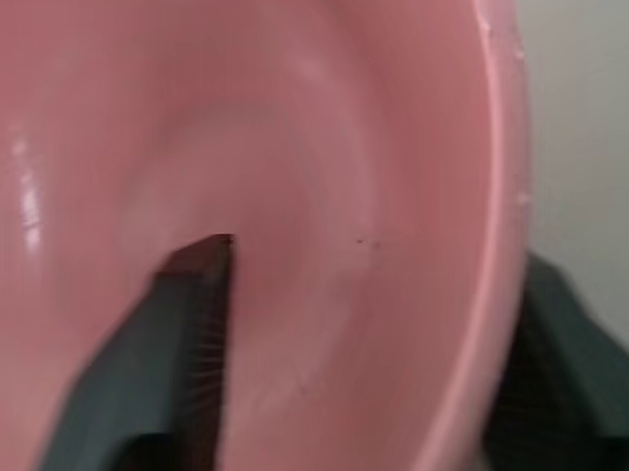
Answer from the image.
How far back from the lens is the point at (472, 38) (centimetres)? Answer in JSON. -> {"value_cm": 6.0}
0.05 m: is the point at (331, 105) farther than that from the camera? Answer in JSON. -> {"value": true}
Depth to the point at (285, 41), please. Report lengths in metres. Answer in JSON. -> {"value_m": 0.116}
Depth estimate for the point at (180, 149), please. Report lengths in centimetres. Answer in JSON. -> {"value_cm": 12.9}
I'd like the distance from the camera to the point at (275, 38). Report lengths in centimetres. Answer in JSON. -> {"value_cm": 11.7}
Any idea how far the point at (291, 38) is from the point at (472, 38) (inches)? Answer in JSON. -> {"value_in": 2.4}
